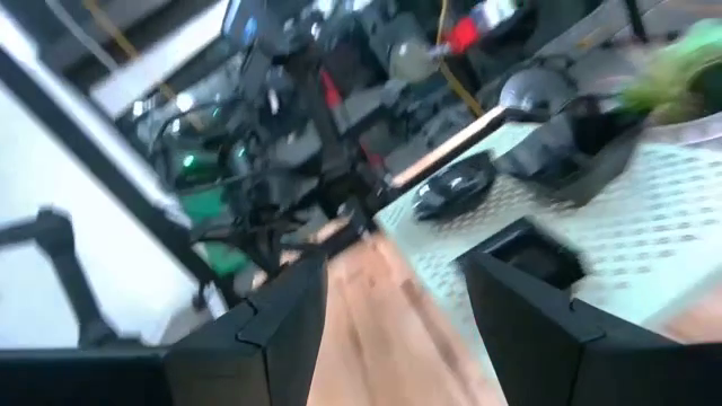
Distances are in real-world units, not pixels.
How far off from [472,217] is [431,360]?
0.182 m

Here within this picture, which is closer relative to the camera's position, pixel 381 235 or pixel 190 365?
pixel 190 365

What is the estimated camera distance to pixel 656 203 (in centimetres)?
24.3

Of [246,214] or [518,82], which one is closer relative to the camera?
[246,214]

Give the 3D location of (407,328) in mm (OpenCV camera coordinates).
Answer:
(53, 165, 482)

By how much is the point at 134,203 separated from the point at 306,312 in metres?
0.712

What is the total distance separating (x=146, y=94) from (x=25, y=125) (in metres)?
0.936

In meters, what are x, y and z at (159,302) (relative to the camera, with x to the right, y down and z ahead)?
(-2.022, 0.965, 3.524)

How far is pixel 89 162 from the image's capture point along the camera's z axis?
0.623 meters

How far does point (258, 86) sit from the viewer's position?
24.38 inches

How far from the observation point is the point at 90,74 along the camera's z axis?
3.222 m

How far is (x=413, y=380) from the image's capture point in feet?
1.343

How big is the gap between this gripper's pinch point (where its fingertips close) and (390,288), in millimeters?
480

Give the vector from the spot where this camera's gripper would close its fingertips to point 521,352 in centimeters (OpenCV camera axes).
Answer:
(2.2, 1.3, -3.3)

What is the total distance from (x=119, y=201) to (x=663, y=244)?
29.98 inches

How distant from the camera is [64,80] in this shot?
3.165 meters

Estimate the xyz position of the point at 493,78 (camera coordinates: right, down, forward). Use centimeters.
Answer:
(118.2, -117.7, 343.2)

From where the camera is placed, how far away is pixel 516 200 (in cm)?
33.7

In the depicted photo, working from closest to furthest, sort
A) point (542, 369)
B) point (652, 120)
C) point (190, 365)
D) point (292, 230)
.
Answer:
point (190, 365) < point (542, 369) < point (652, 120) < point (292, 230)

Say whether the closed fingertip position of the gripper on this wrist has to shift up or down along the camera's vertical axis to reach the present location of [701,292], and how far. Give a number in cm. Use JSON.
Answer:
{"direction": "down", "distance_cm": 2.8}

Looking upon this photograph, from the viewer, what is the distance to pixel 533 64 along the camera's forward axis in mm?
2054

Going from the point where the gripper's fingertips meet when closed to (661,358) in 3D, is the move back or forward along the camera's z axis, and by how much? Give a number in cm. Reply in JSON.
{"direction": "back", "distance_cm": 6.5}

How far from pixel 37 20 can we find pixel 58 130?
3482 millimetres

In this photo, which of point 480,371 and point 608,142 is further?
point 480,371

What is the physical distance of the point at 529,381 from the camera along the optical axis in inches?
2.90

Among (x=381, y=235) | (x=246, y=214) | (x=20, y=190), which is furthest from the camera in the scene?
(x=20, y=190)

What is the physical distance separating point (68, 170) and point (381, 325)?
360.2cm
